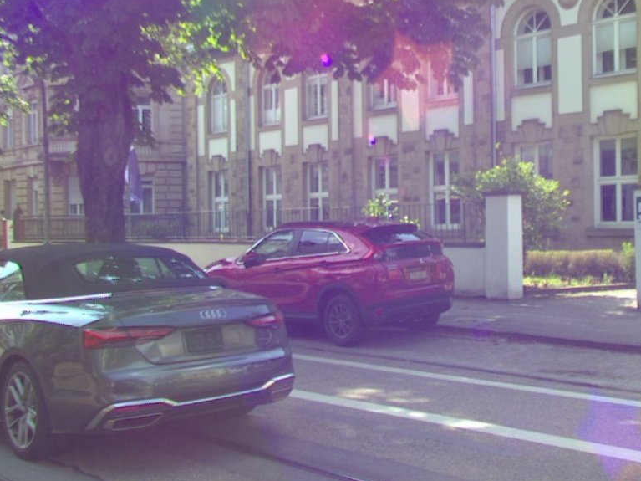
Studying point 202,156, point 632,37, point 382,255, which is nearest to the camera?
point 382,255

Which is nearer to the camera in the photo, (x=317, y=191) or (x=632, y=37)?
(x=632, y=37)

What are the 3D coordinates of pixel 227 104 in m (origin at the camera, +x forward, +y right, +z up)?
(31.32, -3.35, 4.93)

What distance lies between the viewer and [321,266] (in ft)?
37.1

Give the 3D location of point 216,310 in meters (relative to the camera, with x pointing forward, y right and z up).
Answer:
(5.36, -0.64, -0.43)

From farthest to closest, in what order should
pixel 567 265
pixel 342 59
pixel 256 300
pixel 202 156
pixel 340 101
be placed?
1. pixel 202 156
2. pixel 340 101
3. pixel 567 265
4. pixel 342 59
5. pixel 256 300

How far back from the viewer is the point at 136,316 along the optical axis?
5.18m

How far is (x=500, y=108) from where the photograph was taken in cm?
2213

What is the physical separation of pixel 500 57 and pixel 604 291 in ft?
28.3

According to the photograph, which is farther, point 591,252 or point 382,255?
point 591,252

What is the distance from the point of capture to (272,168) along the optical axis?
29.7 m

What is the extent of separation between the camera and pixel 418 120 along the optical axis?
24331 mm

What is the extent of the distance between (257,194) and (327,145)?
12.8ft

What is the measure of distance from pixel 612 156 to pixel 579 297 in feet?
29.8

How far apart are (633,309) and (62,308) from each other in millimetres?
9596

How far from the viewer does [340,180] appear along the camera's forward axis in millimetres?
26748

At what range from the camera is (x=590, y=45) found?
2015 centimetres

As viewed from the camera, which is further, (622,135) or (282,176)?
(282,176)

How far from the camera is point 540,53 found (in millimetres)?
21415

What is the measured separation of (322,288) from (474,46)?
5.07m

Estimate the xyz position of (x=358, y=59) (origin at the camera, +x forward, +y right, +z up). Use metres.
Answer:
(14.44, 0.68, 3.06)

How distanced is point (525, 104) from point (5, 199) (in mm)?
33420

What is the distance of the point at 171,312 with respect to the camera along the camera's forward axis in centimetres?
528
